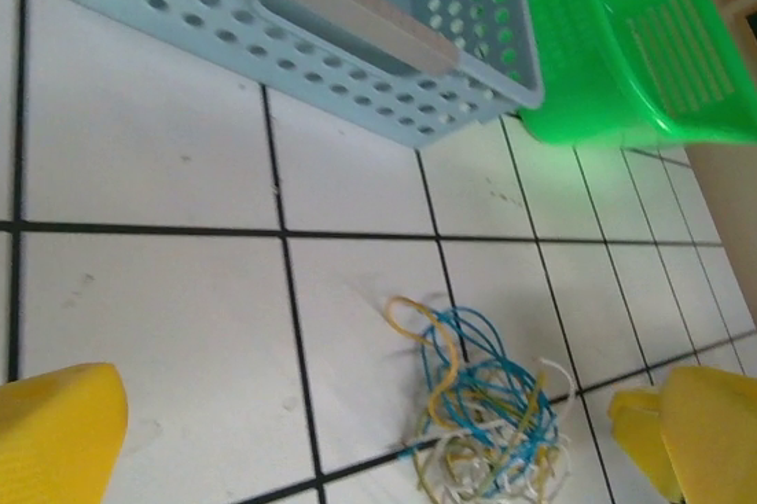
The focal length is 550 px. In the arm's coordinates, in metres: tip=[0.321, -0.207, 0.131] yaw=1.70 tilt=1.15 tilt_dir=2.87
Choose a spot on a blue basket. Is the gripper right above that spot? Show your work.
Blue basket: at (291, 47)
Where the gripper would land: (140, 447)
Error right in the image ≈ 0.014 m
Error up in the image ≈ 0.155 m
Image right, in the arm's axes = (cos(yaw), sin(yaw)) = (cos(1.70), sin(1.70)) = (-0.129, 0.992)
Image up, in the arm's axes = (-sin(yaw), cos(yaw)) = (-0.992, -0.129)
Move = error right × image right + error up × image up = 0.014 × (-0.129, 0.992) + 0.155 × (-0.992, -0.129) = (-0.156, -0.006) m
New position = tip + move = (0.321, -0.207) + (-0.156, -0.006) = (0.165, -0.213) m
Distance to move = √((-0.156)² + (-0.006)²) = 0.156 m
Lined up (within 0.02 m)? 0.156 ≥ 0.02, so no
